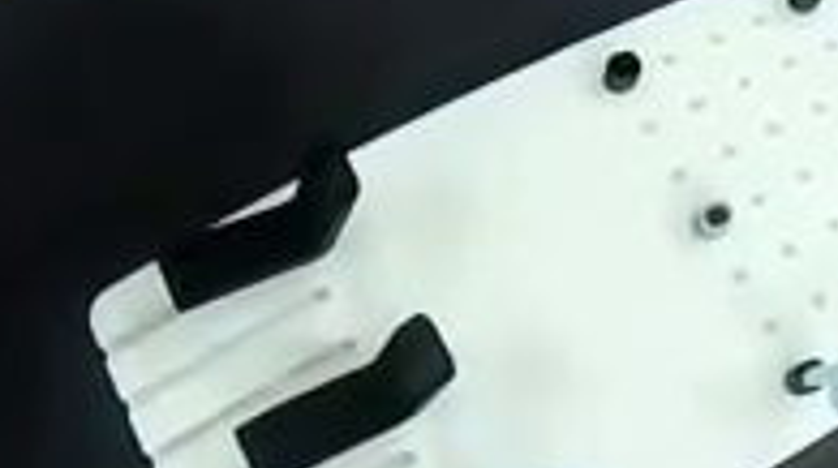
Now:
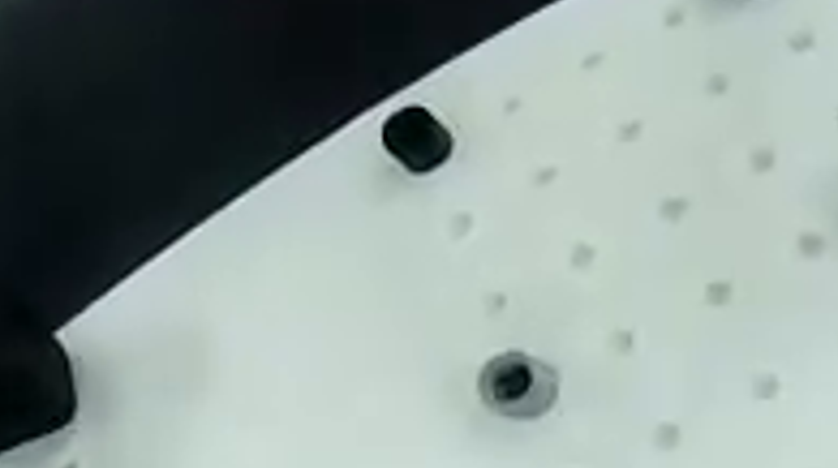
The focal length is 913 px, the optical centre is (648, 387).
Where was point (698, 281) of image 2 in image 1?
[793, 169]
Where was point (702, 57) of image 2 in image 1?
[779, 46]
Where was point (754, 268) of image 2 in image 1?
[821, 164]
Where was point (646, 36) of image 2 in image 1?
[745, 28]
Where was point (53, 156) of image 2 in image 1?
[230, 49]
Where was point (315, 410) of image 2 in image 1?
[563, 238]
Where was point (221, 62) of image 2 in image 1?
out of view
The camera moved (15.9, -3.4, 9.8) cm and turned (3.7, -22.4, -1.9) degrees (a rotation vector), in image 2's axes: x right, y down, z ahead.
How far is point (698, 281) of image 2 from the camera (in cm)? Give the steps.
Match in image 1: (793, 169)
Lens distortion: small
With the camera's turn undone = (793, 169) rotated by (-3.7, 22.4, 1.9) degrees = (1208, 214)
Shift in x = 1208 - 698 = 510 px
Pixels from centre = 1208 - 648 = 560 px
Depth = (focal length * move right - pixels from centre * move ahead) / shift = (913 * 15.9 - 560 * 9.8) / 510 = (14516.7 - 5488) / 510 = 9028.7 / 510 = 17.7 cm
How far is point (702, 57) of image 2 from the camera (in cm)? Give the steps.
Match in image 1: (779, 46)
Lens distortion: too large to triangulate
Estimated depth ~ 18.3 cm
